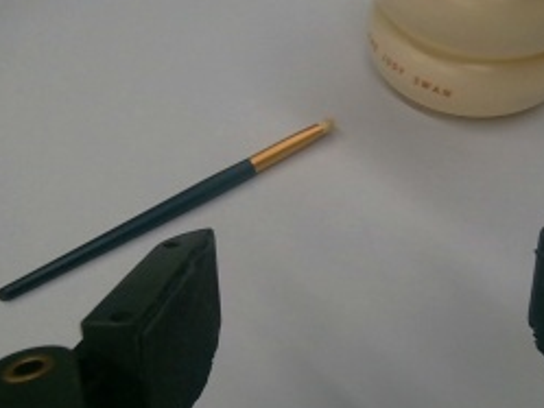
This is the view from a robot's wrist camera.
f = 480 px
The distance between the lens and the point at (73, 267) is 19.3 centimetres.
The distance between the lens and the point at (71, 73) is 26.4 centimetres.
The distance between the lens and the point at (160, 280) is 8.0 centimetres.
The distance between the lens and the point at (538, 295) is 8.9 centimetres.
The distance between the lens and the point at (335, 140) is 21.5 centimetres.
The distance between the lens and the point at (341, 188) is 20.0 centimetres.
